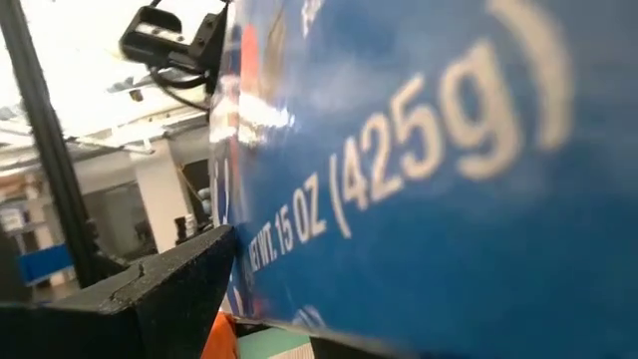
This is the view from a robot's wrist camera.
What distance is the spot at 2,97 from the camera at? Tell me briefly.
Looks like 10.2 ft.
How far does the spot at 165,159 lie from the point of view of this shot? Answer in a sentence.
It's about 12.9 ft away.
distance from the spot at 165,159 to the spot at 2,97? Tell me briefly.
approx 5.1 ft
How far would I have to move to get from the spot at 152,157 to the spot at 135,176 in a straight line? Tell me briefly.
Straight line: 1.0 ft.
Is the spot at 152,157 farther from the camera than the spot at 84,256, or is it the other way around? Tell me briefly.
Probably the spot at 152,157.
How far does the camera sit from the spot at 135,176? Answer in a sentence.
That's 12.5 ft.
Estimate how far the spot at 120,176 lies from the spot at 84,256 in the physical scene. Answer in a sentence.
That's roughly 12.3 ft.
